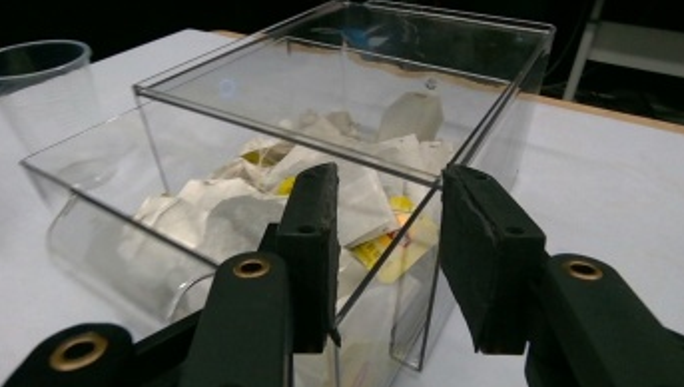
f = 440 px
### Could you work out the distance between the spot at pixel (565,132) and the spot at pixel (222,76)? [mm] Leave out the unit.
297

### Report the point-to-point distance between the spot at pixel (52,326) and the box at (351,76). [mm] Leave out the unit. If something is missing from the image, reply 'null'.
257

